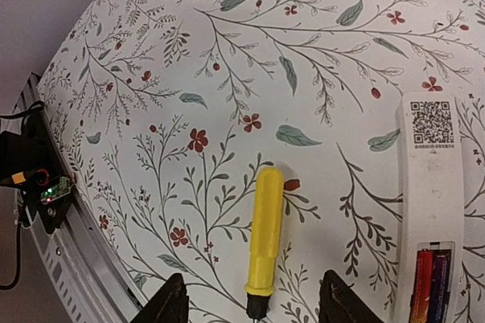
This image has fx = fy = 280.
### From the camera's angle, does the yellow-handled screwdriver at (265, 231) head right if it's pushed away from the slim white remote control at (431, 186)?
No.

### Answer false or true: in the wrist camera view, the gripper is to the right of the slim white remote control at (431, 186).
False.

